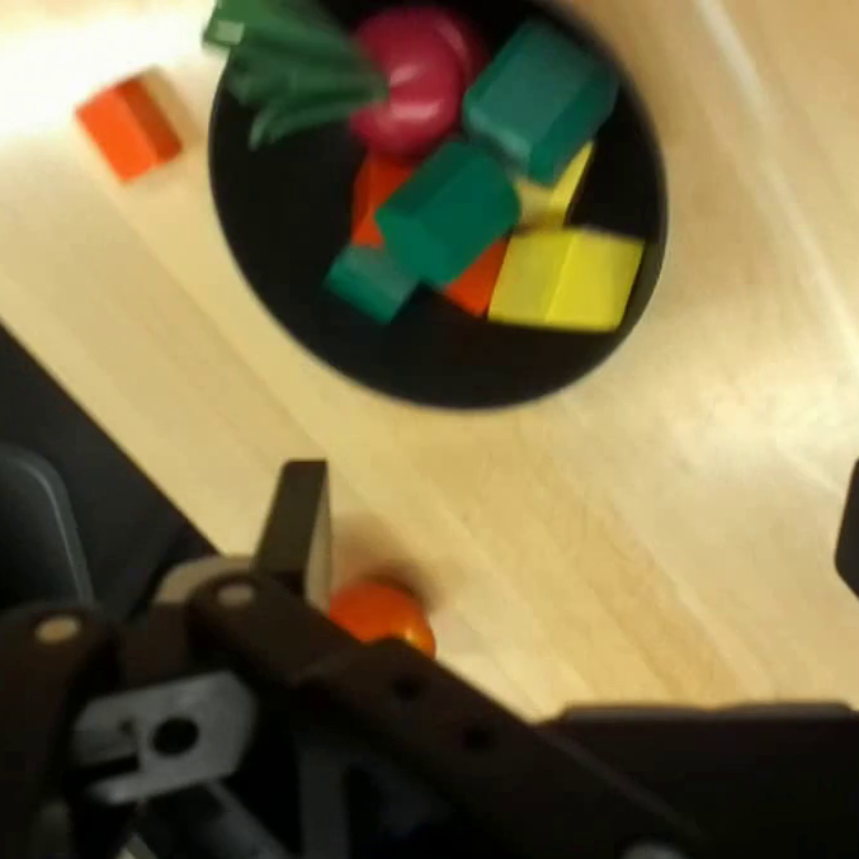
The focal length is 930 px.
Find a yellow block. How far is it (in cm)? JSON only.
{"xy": [569, 268], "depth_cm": 34.0}
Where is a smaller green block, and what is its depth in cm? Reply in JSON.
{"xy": [366, 277], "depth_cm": 38.2}
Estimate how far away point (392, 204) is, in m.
0.335
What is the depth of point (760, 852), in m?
0.078
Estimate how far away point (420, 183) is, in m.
0.334
